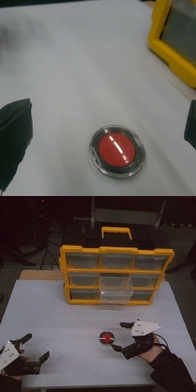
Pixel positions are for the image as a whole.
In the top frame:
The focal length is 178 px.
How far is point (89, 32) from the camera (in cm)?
39.0
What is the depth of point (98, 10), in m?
0.477
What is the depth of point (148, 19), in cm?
46.0
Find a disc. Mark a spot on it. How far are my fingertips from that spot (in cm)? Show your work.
Where the fingertips would meet: pixel (104, 108), depth ≈ 11.2 cm
Disc: pixel (117, 150), depth ≈ 19.6 cm
Ahead = object depth - fingertip depth = 19.6 - 11.2 = 8.4 cm
Right of the fingertips ≈ 2.1 cm
Down from the fingertips ≈ 5.2 cm
Straight-line distance = sqrt(ahead^2 + right^2 + down^2) = sqrt(8.4^2 + 2.1^2 + 5.2^2) = 10.1 cm
